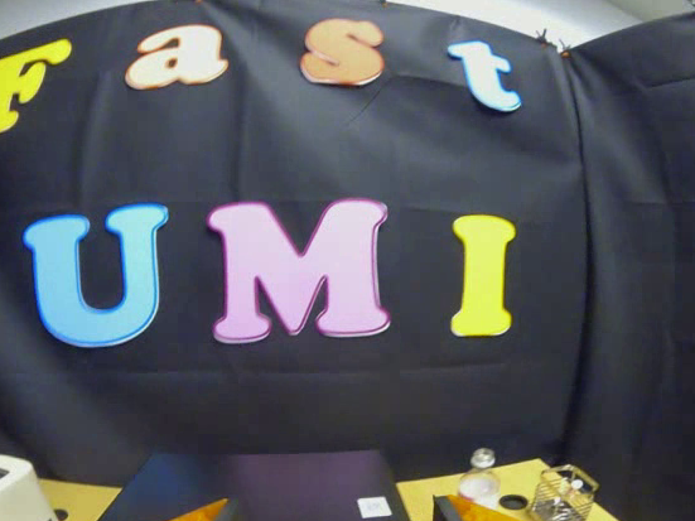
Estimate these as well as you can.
Which of the point at column 122, row 342 or the point at column 391, row 227 is the shorter distance from the camera?
Answer:
the point at column 122, row 342
How far is the point at column 468, row 138 from where the picture was taken?
Answer:
940 mm
Distance of the point at column 472, row 257 from the lens?
Answer:
904 mm
